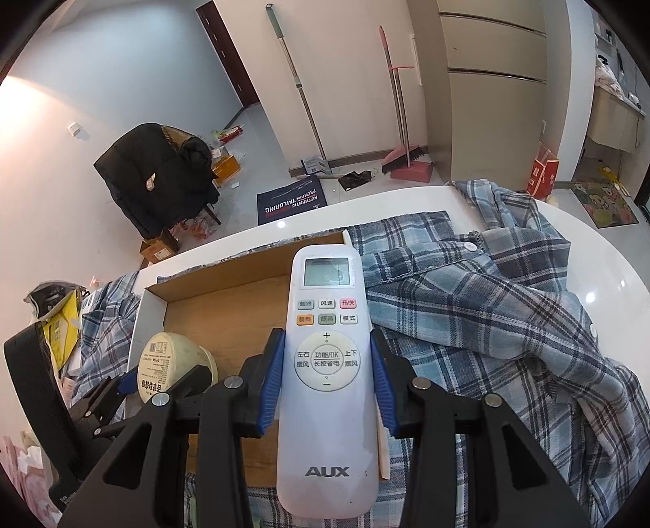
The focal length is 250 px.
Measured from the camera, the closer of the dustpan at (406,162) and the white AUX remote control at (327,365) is the white AUX remote control.
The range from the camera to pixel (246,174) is 74 in.
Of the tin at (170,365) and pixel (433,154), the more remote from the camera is pixel (433,154).
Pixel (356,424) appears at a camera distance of 3 in.
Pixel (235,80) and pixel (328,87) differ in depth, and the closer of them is pixel (328,87).
